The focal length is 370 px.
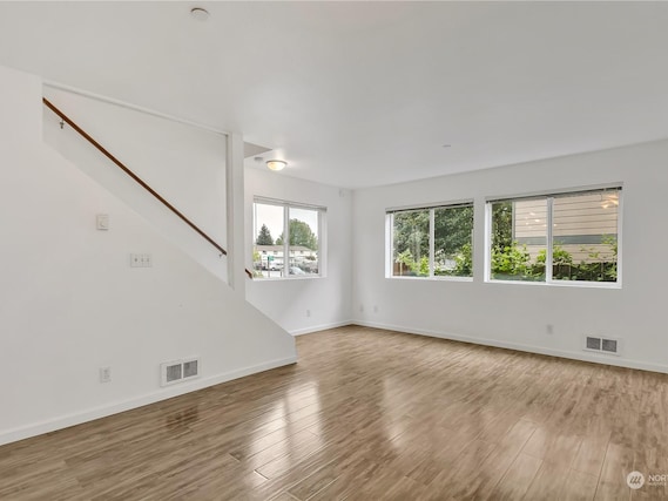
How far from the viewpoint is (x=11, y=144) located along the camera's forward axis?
2.57 metres

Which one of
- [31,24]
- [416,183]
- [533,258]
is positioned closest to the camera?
[31,24]

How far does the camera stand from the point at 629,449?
7.90ft

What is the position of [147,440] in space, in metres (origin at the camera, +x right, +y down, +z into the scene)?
(-1.30, 1.32, 2.58)

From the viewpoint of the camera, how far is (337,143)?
4179 mm

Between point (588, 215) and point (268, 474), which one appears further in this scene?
point (588, 215)

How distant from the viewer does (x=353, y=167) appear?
206 inches

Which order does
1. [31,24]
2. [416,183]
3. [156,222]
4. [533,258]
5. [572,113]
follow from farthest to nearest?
[416,183] → [533,258] → [156,222] → [572,113] → [31,24]

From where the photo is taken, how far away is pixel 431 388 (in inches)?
140

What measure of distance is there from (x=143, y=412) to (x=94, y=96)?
260 cm

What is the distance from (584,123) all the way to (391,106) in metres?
1.95

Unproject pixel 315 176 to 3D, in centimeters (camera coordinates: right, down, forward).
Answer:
(-29, -117, 584)

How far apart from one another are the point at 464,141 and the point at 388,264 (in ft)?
9.64

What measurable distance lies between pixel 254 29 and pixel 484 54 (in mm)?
1448

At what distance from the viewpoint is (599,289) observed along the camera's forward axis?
172 inches

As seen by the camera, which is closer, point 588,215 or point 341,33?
point 341,33

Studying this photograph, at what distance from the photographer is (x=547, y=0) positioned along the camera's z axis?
187 centimetres

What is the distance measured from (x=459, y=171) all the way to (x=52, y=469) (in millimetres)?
5451

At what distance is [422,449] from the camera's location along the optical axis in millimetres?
2423

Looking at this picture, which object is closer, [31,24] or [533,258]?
[31,24]

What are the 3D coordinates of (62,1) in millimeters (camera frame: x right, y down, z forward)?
(-1403, -1290, 1922)

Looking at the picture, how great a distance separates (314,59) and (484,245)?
3.93 meters

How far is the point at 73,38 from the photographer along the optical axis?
88.6 inches
